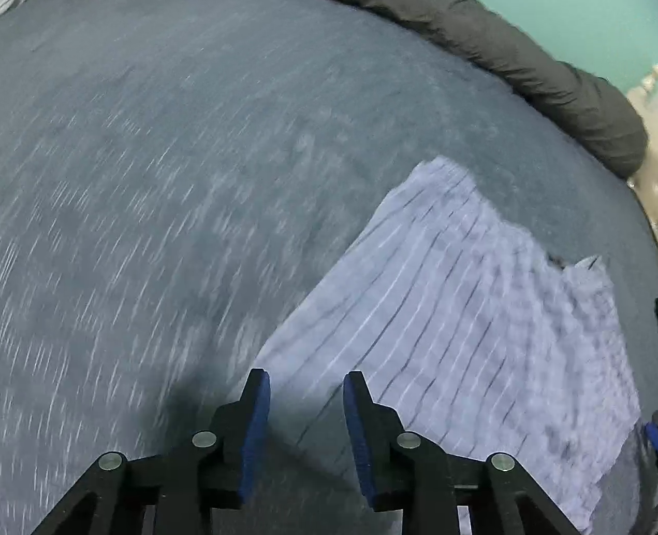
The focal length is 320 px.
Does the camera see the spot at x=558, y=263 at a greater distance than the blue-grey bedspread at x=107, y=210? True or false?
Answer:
True
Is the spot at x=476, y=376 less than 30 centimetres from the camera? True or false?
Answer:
True
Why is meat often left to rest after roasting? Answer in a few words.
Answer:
To keep it juicy
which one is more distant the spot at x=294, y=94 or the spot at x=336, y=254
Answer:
The spot at x=294, y=94
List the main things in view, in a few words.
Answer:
Striped cloth, grey bedspread, dark padded roll, gripper fingers
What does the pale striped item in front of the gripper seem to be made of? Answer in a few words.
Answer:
Thin woven fabric
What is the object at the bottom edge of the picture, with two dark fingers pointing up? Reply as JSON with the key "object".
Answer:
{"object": "robot gripper"}
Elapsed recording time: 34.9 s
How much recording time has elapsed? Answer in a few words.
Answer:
34.9 s
